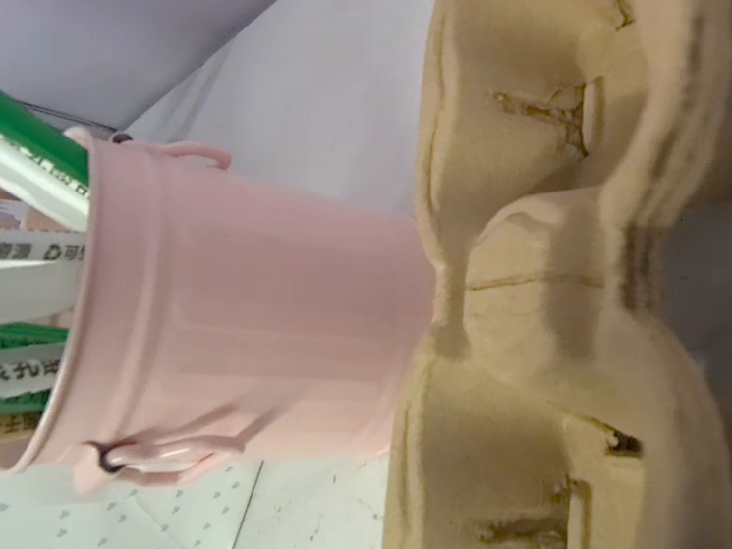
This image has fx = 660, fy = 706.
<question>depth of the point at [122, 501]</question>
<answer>31.5 cm or so.</answer>
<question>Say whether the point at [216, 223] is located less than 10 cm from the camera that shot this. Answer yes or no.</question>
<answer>No.</answer>
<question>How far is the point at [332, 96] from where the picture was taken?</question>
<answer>Close to 34.2 cm.</answer>
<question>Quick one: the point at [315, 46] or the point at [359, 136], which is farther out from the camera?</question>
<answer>The point at [315, 46], by depth.</answer>
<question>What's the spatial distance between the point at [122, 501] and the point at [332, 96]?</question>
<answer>Approximately 18.9 cm.</answer>
